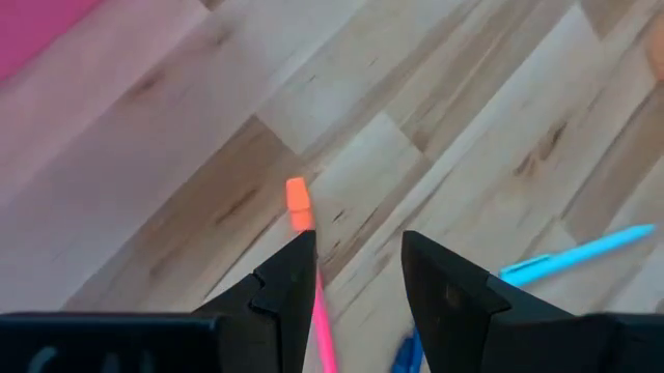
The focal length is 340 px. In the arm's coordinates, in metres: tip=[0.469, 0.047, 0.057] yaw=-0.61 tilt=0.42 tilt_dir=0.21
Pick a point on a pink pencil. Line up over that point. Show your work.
Pink pencil: pixel (298, 201)
Spot straight below the gripper: (317, 220)
Offset right in the image ≈ -0.010 m
Offset up in the image ≈ 0.011 m
Image right, in the arm's axes = (cos(yaw), sin(yaw)) = (cos(-0.61), sin(-0.61)) = (0.820, -0.573)
Image up, in the arm's axes = (-sin(yaw), cos(yaw)) = (0.573, 0.820)
Move = offset right * image right + offset up * image up = -0.010 * (0.820, -0.573) + 0.011 * (0.573, 0.820) = (-0.002, 0.015) m
Target = tip + move = (0.469, 0.047) + (-0.002, 0.015) = (0.467, 0.062) m
Length of the move = sqrt((-0.002)^2 + 0.015^2) = 0.015 m
Lined up to begin with (within 0.02 m)? 0.015 < 0.02, so yes
